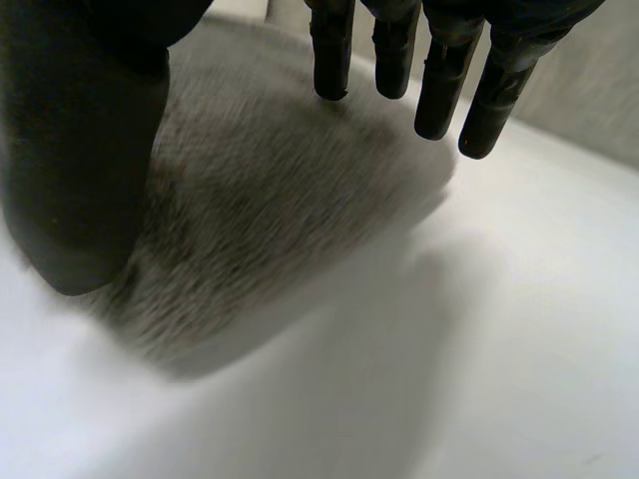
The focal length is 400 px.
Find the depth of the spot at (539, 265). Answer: Depth: 32.5 centimetres.
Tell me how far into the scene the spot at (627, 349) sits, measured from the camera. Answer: It's 28.1 centimetres away.
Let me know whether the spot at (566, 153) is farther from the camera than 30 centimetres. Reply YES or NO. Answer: YES.
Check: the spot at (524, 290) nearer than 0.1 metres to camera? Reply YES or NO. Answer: NO.
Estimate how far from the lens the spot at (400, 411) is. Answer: 23.5 centimetres from the camera.
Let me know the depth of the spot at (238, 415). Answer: About 22.2 centimetres from the camera.
